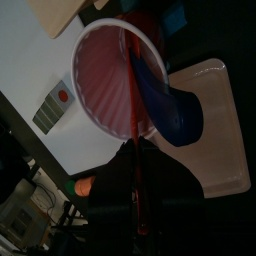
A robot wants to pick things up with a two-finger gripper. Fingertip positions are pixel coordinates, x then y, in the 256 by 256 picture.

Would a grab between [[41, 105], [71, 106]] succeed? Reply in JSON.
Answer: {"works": false, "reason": "too_narrow"}

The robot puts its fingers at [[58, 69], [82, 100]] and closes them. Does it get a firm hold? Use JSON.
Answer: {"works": false, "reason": "misses"}

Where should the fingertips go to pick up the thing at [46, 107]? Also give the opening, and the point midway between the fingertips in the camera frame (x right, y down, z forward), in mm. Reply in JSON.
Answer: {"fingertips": [[44, 93], [66, 119]], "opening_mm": 60, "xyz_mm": [-161, -35, 341]}

